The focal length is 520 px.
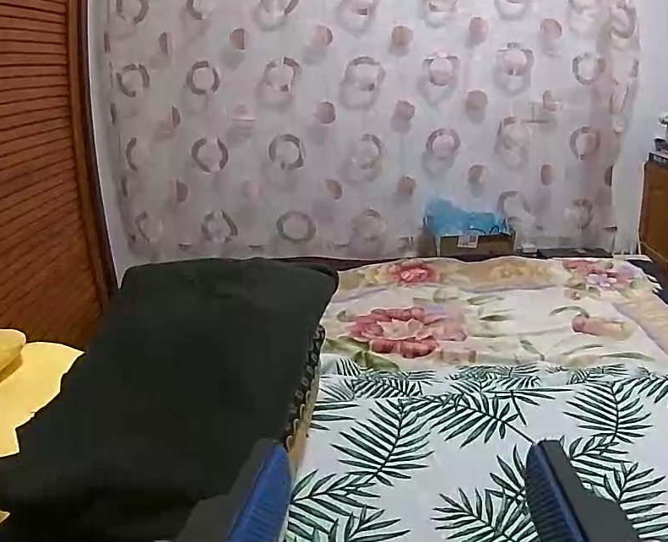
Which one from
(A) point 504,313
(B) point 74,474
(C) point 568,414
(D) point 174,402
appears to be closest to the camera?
(B) point 74,474

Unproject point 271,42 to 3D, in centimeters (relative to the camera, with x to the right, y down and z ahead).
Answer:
(-27.0, -90.9, 192.7)

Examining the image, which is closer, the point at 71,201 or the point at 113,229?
the point at 71,201

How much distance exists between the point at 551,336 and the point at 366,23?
57.07 inches

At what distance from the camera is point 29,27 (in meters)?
0.86

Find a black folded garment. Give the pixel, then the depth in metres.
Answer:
[177,381], 0.286 metres

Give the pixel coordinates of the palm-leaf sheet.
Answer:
(589, 471)

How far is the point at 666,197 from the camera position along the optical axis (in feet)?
6.24

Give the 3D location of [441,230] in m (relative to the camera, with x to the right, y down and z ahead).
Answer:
(0.423, -0.162, 2.035)

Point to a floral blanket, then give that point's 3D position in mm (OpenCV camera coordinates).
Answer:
(481,322), at (343, 119, 1173)

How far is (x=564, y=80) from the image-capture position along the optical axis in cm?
191.8

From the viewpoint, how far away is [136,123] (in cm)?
202.4

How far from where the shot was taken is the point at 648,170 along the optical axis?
6.639 feet

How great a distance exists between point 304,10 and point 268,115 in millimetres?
450

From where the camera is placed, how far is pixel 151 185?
2118 millimetres

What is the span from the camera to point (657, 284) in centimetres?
131.3

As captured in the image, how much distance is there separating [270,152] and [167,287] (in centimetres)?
176.4

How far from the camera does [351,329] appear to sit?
3.882ft

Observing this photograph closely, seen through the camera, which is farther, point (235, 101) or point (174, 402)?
point (235, 101)

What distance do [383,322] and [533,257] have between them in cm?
59.8
